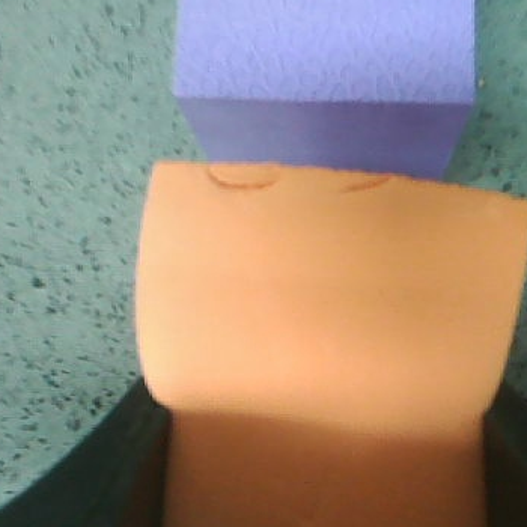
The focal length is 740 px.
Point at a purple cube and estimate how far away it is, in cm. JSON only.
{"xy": [327, 41], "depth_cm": 14.8}
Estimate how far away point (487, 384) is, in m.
0.10
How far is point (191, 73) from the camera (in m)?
0.15
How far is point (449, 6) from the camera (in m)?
0.15
